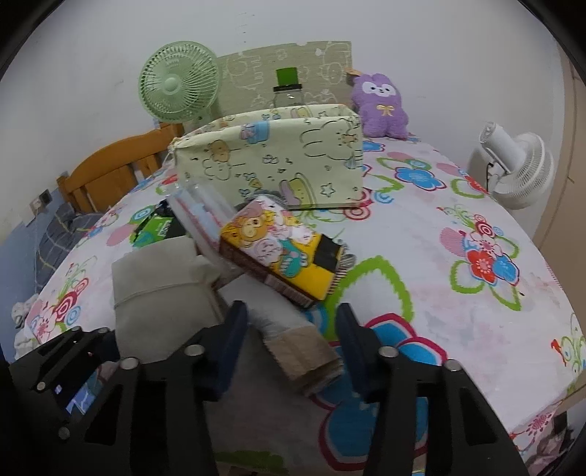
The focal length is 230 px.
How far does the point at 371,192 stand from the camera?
0.827 ft

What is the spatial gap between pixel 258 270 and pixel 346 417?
9.8cm

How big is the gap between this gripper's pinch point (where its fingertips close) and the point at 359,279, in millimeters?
59

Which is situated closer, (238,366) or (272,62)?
(238,366)

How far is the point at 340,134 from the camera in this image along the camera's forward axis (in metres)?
0.17

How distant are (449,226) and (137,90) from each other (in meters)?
0.94

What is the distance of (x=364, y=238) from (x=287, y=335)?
0.385ft

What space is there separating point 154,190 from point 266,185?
0.984 ft

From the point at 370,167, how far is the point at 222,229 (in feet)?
0.89

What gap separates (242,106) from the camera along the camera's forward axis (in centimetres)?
57.5

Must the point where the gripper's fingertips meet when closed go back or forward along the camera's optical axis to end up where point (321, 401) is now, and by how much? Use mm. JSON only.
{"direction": "back", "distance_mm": 31}

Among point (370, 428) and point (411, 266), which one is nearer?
point (370, 428)

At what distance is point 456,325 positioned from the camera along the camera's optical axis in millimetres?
115

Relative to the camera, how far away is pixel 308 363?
0.10 meters

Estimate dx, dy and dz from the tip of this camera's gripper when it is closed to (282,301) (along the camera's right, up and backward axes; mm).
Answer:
(-6, 7, -3)

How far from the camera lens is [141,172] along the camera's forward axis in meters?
0.70

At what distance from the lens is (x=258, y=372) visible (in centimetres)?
11.5

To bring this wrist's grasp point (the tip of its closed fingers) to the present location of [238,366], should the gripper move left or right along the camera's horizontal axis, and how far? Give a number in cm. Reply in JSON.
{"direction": "left", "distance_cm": 3.2}

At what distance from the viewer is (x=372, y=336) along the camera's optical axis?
0.277 ft

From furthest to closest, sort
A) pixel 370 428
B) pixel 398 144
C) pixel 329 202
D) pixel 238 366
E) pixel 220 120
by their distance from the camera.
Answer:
pixel 398 144, pixel 220 120, pixel 329 202, pixel 238 366, pixel 370 428

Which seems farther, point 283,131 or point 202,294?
point 283,131

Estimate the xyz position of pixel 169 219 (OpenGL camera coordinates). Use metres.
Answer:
(-0.113, 0.029, -0.187)

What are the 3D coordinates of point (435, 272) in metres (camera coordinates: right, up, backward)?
(0.113, -0.017, -0.151)

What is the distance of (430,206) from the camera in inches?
8.68

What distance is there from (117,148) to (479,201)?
1.07 m

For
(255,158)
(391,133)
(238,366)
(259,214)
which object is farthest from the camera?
(391,133)

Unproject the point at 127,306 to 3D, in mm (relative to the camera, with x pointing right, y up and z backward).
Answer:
(-105, -35, -114)
